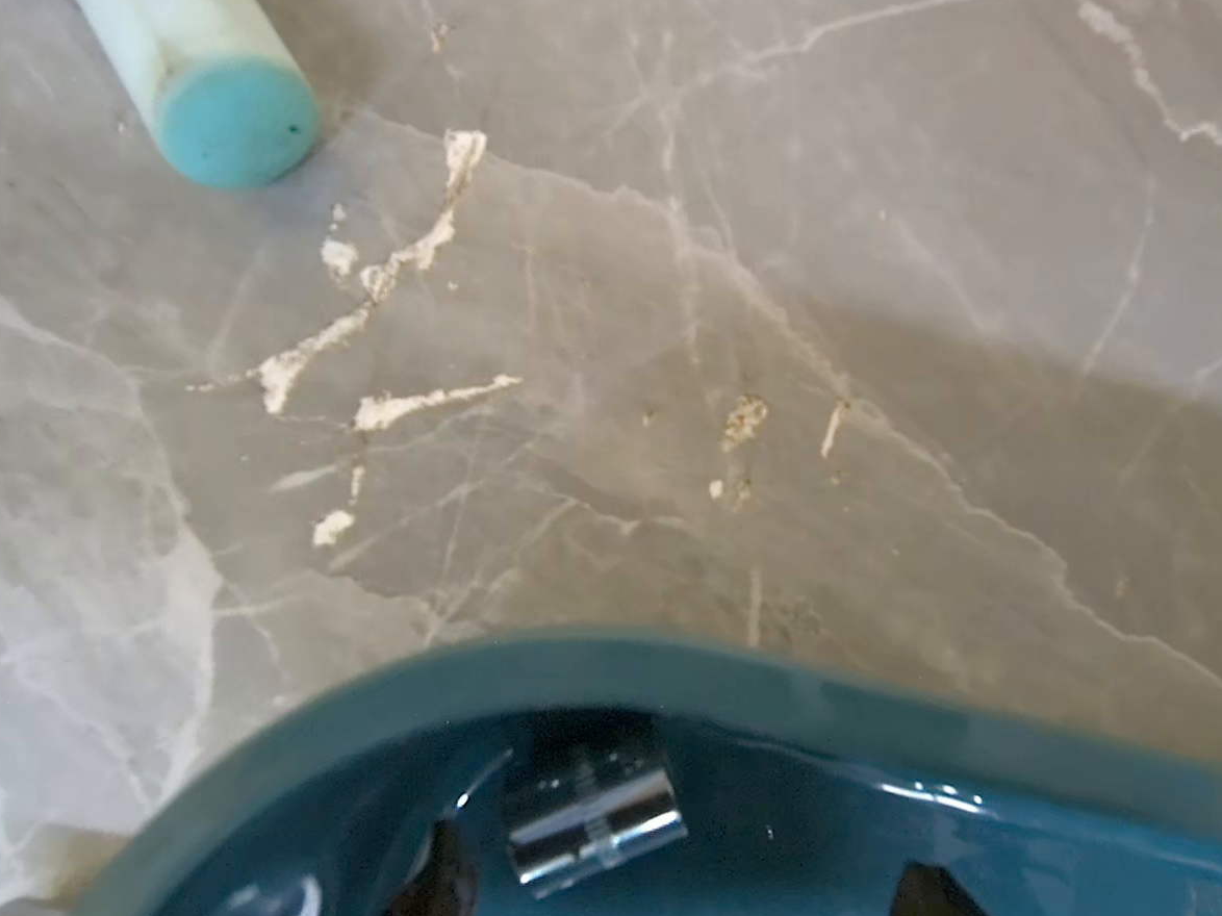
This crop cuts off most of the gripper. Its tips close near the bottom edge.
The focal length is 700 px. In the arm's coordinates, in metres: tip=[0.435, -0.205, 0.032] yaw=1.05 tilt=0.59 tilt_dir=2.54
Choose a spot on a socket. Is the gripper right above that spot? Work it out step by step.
Socket: at (592, 823)
Going straight down, the gripper lands at: (665, 853)
Gap right in the picture ~ -0.011 m
Gap up in the picture ~ 0.007 m
Picture right, in the arm's axes = (cos(yaw), sin(yaw)) = (cos(1.05), sin(1.05)) = (0.498, 0.867)
Picture up, in the arm's axes = (-sin(yaw), cos(yaw)) = (-0.867, 0.498)
Move = gap right * picture right + gap up * picture up = -0.011 * (0.498, 0.867) + 0.007 * (-0.867, 0.498) = (-0.012, -0.006) m
Goal = tip + move = (0.435, -0.205) + (-0.012, -0.006) = (0.423, -0.211) m
Length of the move = sqrt((-0.012)**2 + (-0.006)**2) = 0.013 m
Lined up (within 0.02 m)? 0.013 < 0.02, so yes
